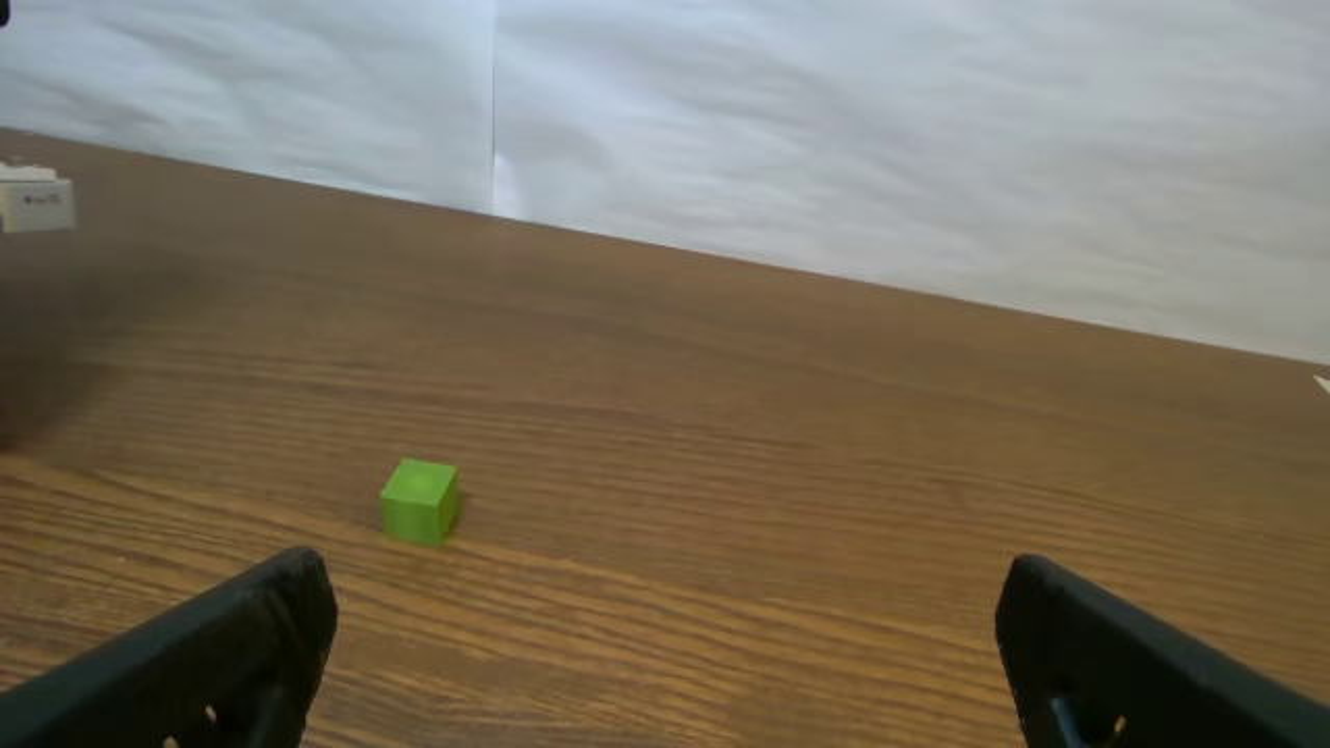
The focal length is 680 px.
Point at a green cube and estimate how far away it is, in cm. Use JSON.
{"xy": [418, 495], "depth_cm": 30.6}
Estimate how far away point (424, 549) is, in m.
0.307
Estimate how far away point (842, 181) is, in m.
0.590
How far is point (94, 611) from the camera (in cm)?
26.1
